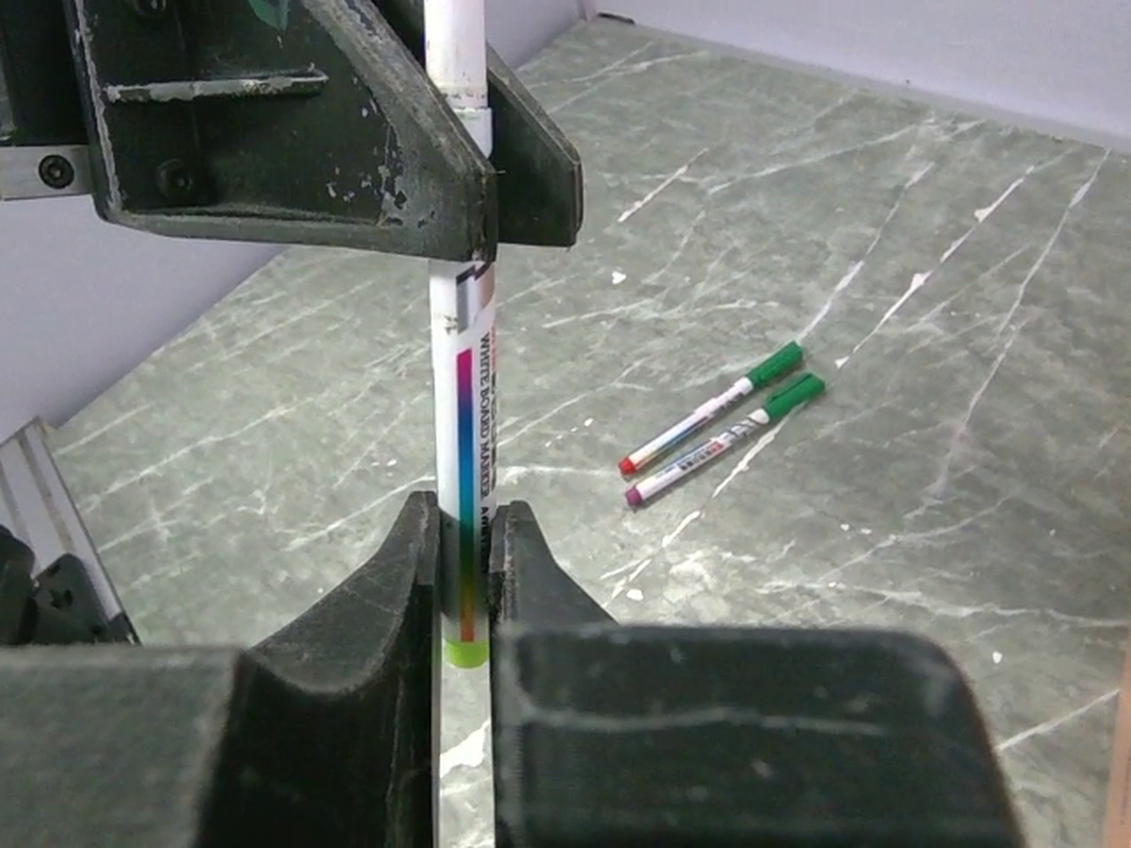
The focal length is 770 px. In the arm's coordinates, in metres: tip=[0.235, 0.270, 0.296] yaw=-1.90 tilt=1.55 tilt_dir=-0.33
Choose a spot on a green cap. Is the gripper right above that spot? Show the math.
Green cap: at (806, 387)
Going straight down, the gripper lands at: (682, 822)
Offset right in the picture ≈ 0.110 m
Offset up in the picture ≈ 0.232 m
Picture right, in the arm's axes = (cos(yaw), sin(yaw)) = (cos(-1.90), sin(-1.90)) = (-0.323, -0.946)
Picture up, in the arm's axes = (-sin(yaw), cos(yaw)) = (0.946, -0.323)
Move = offset right * picture right + offset up * picture up = 0.110 * (-0.323, -0.946) + 0.232 * (0.946, -0.323) = (0.184, -0.179) m
Target = tip + move = (0.235, 0.270) + (0.184, -0.179) = (0.419, 0.091) m
Length of the move = sqrt(0.184^2 + (-0.179)^2) = 0.257 m
Lined up (within 0.02 m)? 0.257 >= 0.02, so no
